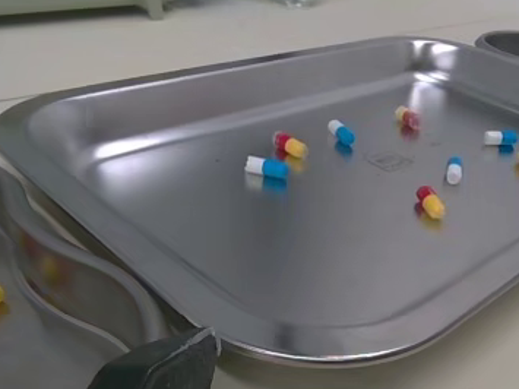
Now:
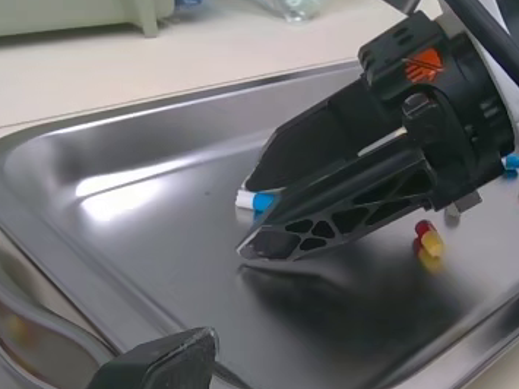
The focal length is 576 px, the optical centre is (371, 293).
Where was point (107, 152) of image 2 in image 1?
[122, 120]
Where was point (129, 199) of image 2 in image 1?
[143, 164]
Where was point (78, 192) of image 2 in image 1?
[96, 155]
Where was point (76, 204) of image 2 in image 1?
[94, 166]
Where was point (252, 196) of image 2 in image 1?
[261, 162]
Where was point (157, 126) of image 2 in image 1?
[169, 97]
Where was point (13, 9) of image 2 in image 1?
out of view
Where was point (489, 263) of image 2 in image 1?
[486, 226]
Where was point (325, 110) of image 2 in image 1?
moved
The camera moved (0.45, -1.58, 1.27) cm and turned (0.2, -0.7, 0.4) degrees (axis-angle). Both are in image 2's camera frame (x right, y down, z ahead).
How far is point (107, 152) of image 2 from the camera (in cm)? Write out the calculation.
Same point in image 1: (122, 120)
Lens distortion: small
Corrected for the turn = (122, 120) rotated by (-0.2, 0.7, -0.4) degrees = (129, 125)
Shift in y = 125 − 152 = -27 px
Pixels from centre = 125 − 293 = -168 px
Depth = (focal length × move down − pixels from centre × move ahead) ÷ shift = (576 × (-1.58) − (-168) × 1.27) ÷ (-27) = (-910.08 − (-213.36)) ÷ (-27) = -696.72 ÷ (-27) = 25.8 cm
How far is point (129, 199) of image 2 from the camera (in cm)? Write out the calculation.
Same point in image 1: (143, 164)
Lens distortion: small
Corrected for the turn = (143, 164) rotated by (-0.2, 0.7, -0.4) degrees = (150, 168)
Shift in y = 168 − 199 = -31 px
Pixels from centre = 168 − 293 = -125 px
Depth = (focal length × move down − pixels from centre × move ahead) ÷ shift = (576 × (-1.58) − (-125) × 1.27) ÷ (-31) = (-910.08 − (-158.75)) ÷ (-31) = -751.33 ÷ (-31) = 24.2 cm
